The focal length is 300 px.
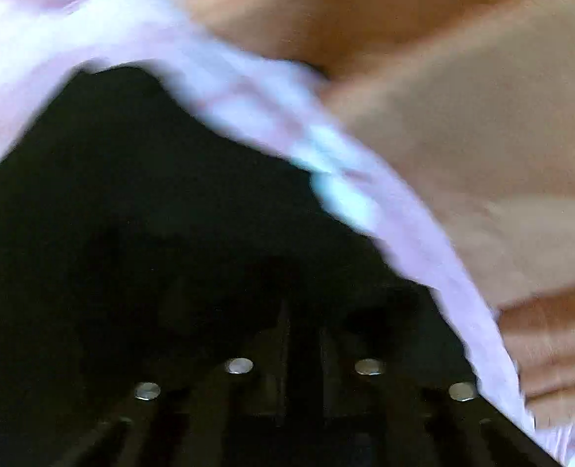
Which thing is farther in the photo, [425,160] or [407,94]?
[425,160]

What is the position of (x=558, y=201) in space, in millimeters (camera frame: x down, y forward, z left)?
(-26, 165, -212)

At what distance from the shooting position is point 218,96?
0.592ft

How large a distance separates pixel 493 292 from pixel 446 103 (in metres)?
0.221

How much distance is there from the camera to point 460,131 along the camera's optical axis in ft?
0.560

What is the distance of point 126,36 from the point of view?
143 mm

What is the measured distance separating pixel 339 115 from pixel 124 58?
15.6cm

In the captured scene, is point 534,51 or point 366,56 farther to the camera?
point 366,56

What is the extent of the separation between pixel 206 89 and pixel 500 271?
0.305 meters

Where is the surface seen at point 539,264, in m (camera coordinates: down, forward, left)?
(0.030, 0.212, -0.238)

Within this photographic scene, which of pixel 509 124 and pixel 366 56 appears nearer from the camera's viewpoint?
pixel 509 124

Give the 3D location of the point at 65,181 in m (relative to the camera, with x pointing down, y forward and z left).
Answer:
(-0.022, 0.105, 0.098)

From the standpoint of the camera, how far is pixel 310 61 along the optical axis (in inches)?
8.90

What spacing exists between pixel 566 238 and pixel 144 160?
0.315 meters

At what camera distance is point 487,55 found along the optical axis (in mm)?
116

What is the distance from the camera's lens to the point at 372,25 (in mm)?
183

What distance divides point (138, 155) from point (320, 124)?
130 millimetres

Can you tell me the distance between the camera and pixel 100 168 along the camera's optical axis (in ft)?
0.379

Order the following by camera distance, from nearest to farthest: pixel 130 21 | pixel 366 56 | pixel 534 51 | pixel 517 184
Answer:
pixel 534 51 < pixel 130 21 < pixel 517 184 < pixel 366 56

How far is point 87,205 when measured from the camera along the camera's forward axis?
0.109 metres

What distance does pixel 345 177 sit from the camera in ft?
0.740

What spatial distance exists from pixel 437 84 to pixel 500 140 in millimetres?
60

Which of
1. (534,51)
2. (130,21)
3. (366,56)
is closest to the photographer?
(534,51)
